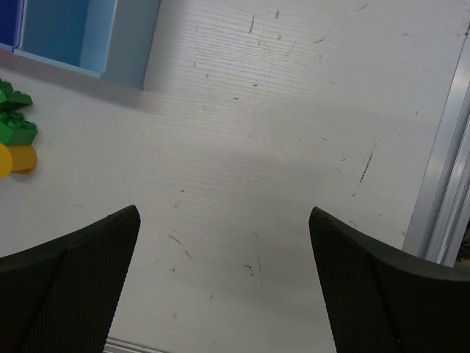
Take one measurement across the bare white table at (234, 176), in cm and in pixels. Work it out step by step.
Physical span ≈ 43.9 cm
Opposite edges: (12, 176), (423, 176)
Span in the image = 423 - 12 = 411 px
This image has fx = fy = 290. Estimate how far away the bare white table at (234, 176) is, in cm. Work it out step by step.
Depth = focal length * physical span / span in the image = 290 * 43.9 / 411 = 31.0 cm
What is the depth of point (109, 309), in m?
0.116
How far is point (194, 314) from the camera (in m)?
0.328
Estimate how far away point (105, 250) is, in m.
0.112
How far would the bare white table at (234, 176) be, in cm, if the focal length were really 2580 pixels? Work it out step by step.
Depth = focal length * physical span / span in the image = 2580 * 43.9 / 411 = 275.6 cm
